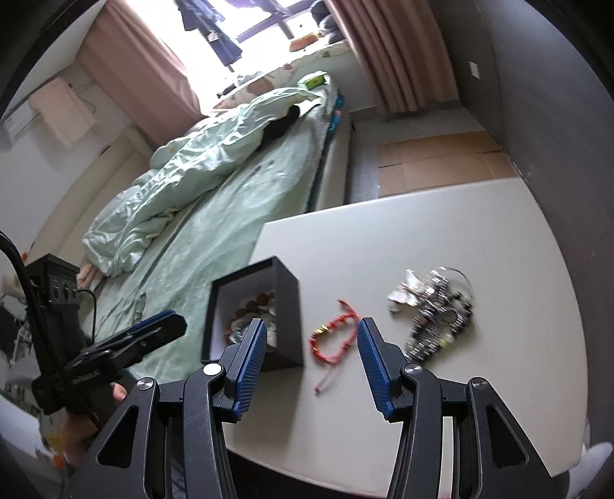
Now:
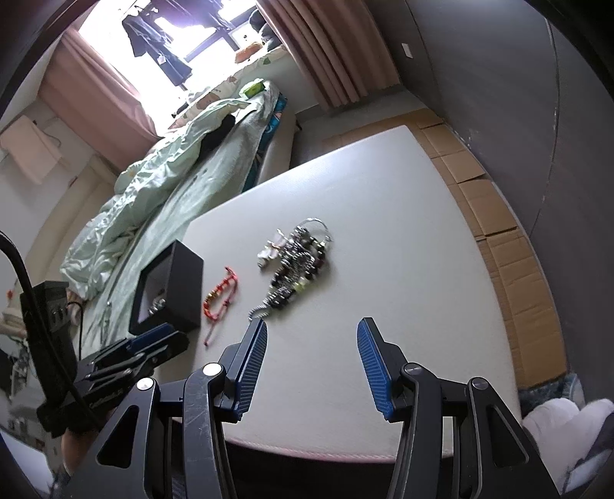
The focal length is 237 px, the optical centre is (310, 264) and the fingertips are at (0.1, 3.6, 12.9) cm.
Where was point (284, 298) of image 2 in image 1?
[428, 354]
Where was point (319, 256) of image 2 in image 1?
[467, 315]
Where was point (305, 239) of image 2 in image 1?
[449, 292]
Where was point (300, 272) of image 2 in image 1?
[443, 327]
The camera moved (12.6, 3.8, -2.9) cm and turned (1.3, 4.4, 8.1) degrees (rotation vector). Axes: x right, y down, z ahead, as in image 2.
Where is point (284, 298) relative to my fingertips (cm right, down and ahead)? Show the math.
Same point in image 1: (428, 354)
Lens distortion: too large to triangulate
Depth by eye ≈ 21.8 cm
Right of the camera = (x − centre x) × depth / focal length = (284 − 310) × 21.8 / 237 = -2.4 cm
Down from the camera = (y − centre y) × depth / focal length = (298 − 264) × 21.8 / 237 = 3.1 cm
From the fingertips = (right, down, depth) − fingertips = (-2.4, 3.1, 21.8) − (0.1, 3.6, 12.9) = (-2.5, -0.5, 8.9) cm
Would the fingertips close on that exact spot? no
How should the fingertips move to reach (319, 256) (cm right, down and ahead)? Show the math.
Same point in image 1: (467, 315)
Lens distortion: too large to triangulate
Depth by eye ≈ 22.0 cm
Right of the camera = (x − centre x) × depth / focal length = (319 − 310) × 22.0 / 237 = 0.8 cm
Down from the camera = (y − centre y) × depth / focal length = (256 − 264) × 22.0 / 237 = -0.7 cm
From the fingertips = (right, down, depth) − fingertips = (0.8, -0.7, 22.0) − (0.1, 3.6, 12.9) = (0.7, -4.3, 9.1) cm
Would the fingertips close on that exact spot? no
